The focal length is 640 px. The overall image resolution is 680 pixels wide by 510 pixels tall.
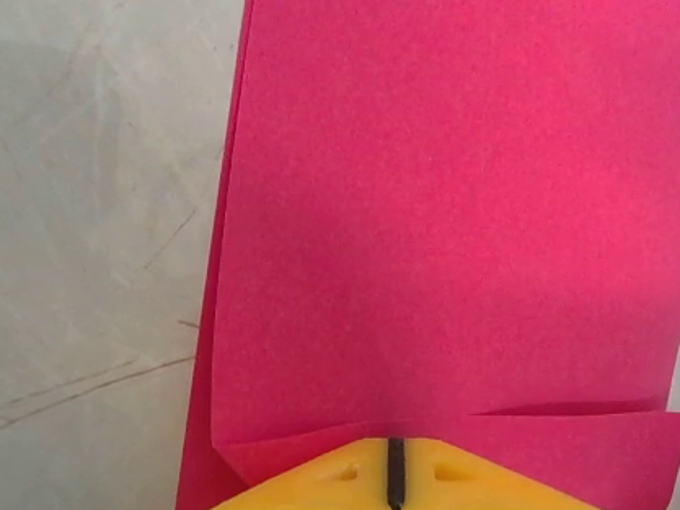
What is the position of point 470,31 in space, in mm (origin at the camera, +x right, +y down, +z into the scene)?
(19, -33, 91)

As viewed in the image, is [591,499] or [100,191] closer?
[100,191]

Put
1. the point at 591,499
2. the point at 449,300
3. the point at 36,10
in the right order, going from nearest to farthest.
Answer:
the point at 36,10
the point at 449,300
the point at 591,499

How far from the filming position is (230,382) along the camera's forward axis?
0.270 feet

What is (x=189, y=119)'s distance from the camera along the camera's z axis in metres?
0.07

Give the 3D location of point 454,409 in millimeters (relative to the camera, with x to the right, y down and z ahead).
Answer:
(18, 24, 100)

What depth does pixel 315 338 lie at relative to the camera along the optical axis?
8.7cm

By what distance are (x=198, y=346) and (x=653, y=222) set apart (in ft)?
0.28

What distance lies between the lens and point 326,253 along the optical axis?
8.6 centimetres

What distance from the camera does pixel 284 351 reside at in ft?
0.28

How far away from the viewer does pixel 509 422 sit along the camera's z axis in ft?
0.34

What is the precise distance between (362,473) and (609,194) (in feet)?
0.21

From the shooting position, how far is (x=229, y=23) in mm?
76

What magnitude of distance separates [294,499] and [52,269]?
3.7cm

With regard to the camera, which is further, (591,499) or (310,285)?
(591,499)

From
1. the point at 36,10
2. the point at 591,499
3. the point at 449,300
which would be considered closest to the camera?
the point at 36,10

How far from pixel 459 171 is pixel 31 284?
57 millimetres

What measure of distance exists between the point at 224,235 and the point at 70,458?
30 millimetres

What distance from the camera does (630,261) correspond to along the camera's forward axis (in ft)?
0.37

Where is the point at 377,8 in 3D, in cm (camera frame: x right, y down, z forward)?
(0.5, -3.3, 8.4)

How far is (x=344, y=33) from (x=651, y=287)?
77 millimetres

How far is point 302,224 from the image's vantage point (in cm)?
8.3

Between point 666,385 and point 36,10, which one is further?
point 666,385
